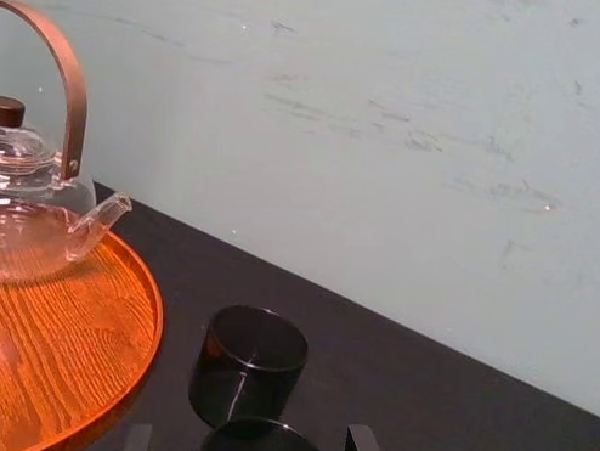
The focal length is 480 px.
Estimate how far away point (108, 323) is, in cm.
36.0
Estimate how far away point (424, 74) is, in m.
0.41
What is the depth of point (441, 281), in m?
0.47
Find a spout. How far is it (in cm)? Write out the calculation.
Position in the image: (86, 234)
Endpoints: (68, 251), (125, 194)
Size in pixels = sqrt((125 - 68)^2 + (251 - 194)^2) = 81 px
Physical size ≈ 6.3 cm
Depth = focal length * physical size / size in pixels = 480 * 6.3 / 81 = 37.3 cm
